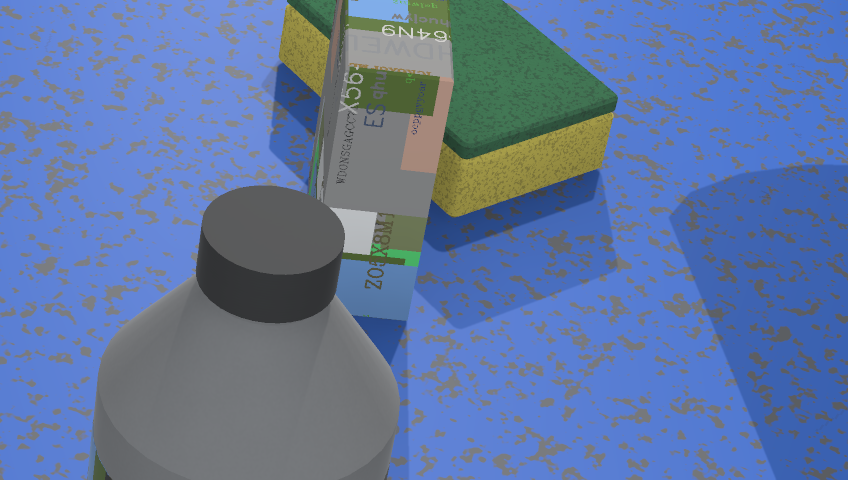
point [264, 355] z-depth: 53.2 centimetres.
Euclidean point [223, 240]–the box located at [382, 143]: 18.2 centimetres.
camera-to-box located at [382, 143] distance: 70.4 centimetres.
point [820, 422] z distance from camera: 73.7 centimetres.
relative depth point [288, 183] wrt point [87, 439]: 10.4 centimetres.
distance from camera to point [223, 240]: 52.7 centimetres.
